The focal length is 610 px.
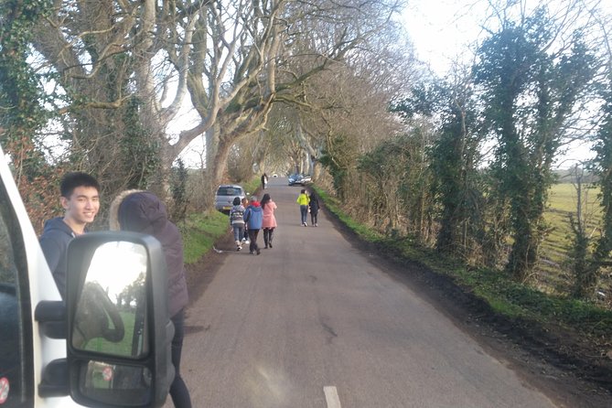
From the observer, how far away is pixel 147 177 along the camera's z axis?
13.0 m

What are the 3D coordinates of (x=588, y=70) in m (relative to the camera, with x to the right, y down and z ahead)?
(5.04, -2.37, 10.88)

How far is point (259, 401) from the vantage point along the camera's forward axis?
225 inches

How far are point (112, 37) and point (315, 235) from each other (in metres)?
12.5

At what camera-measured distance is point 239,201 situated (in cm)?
1869

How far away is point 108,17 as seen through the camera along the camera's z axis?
41.3 feet

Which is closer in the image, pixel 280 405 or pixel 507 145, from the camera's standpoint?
pixel 280 405

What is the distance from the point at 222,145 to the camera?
27609 millimetres

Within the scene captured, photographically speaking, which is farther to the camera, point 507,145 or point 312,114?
point 312,114

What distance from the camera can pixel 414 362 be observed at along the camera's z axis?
7.03 meters

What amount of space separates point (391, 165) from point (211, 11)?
8492 millimetres

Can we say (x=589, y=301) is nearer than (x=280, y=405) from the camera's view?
No

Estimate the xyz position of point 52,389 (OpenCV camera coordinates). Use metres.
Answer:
(-0.80, 0.58, 1.92)

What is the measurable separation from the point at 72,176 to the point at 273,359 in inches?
171

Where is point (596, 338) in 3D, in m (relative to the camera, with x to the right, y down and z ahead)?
(3.82, 1.77, 8.02)

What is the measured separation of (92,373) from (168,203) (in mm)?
14087

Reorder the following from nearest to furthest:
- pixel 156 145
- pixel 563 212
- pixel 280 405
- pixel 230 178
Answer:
pixel 280 405 → pixel 563 212 → pixel 156 145 → pixel 230 178

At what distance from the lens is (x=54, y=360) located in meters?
1.97

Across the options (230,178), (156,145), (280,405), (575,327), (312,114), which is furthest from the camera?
(230,178)

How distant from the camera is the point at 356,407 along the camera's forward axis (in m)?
5.56

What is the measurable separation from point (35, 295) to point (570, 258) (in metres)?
10.4

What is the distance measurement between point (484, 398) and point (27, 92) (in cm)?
717

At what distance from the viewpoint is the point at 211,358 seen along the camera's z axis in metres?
7.06
